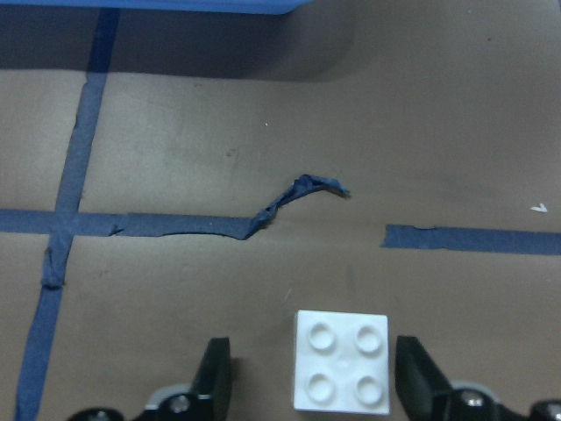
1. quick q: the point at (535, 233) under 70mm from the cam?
No.
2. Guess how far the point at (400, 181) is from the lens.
About 181mm.
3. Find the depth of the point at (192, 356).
About 156mm.
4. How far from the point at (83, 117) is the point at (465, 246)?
About 179mm.
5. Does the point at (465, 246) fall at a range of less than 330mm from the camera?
Yes.
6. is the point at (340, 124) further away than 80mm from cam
Yes.
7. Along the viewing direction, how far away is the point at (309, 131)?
About 188mm.
